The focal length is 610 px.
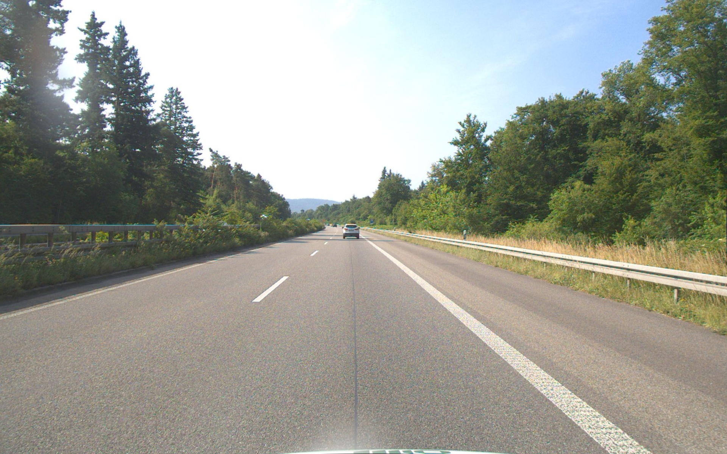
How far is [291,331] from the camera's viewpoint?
8972mm

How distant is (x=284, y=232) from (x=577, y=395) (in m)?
57.4

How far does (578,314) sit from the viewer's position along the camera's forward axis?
11.1 meters

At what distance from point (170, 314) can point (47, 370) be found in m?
4.08

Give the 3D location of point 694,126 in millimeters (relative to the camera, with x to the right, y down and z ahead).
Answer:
(22983, -6523, 43195)

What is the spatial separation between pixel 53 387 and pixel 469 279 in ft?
45.1

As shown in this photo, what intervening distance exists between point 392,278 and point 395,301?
5774 mm

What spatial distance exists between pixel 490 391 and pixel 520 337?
3061mm

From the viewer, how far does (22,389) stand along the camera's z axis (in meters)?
5.65

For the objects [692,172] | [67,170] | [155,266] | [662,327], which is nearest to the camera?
[662,327]

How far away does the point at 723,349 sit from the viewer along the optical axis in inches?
314

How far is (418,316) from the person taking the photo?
35.3 ft

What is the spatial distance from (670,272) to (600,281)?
2.45 metres

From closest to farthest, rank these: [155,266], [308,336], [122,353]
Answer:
1. [122,353]
2. [308,336]
3. [155,266]

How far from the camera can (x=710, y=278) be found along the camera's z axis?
1064 cm

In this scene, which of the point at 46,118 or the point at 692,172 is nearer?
the point at 692,172

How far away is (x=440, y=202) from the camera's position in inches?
2553

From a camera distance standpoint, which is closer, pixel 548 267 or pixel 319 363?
pixel 319 363

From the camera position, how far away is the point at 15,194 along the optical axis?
196 ft

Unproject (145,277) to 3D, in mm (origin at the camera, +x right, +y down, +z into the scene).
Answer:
(-6394, 1476, 17422)

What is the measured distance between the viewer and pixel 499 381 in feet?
20.2

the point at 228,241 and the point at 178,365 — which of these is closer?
the point at 178,365

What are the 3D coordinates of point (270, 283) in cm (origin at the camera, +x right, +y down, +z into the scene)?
(-261, 153, 1616)
